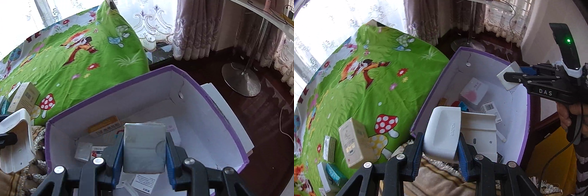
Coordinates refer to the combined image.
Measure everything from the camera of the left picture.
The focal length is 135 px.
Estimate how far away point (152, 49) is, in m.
1.052
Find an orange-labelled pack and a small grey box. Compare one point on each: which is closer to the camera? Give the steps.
Orange-labelled pack: pixel (104, 127), depth ≈ 30.1 cm
Small grey box: pixel (143, 146), depth ≈ 9.9 cm
Depths: 9.9 < 30.1
Closer to the camera: small grey box
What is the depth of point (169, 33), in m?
1.043
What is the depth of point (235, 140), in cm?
17.5
